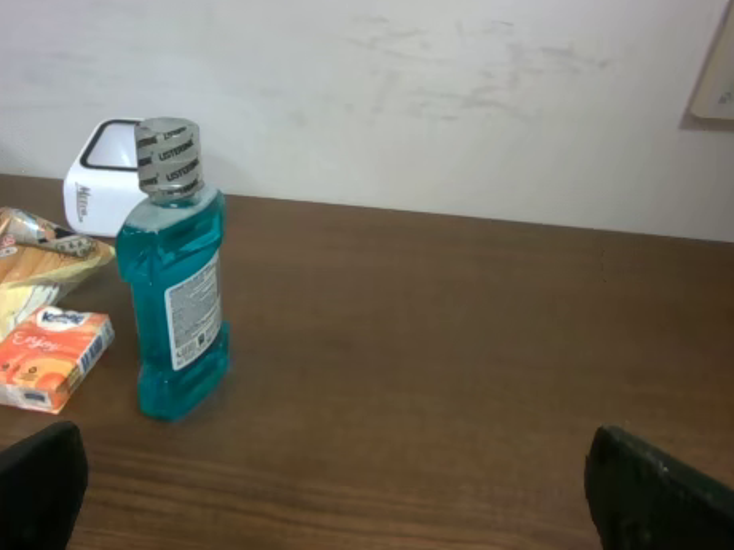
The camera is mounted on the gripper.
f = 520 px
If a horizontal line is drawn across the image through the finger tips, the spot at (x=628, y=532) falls below it.
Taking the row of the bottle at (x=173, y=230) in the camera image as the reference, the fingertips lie below it.
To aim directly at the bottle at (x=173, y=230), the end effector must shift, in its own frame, down.
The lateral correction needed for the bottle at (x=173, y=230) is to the left.
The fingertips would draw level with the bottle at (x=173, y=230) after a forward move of 17.3 centimetres.
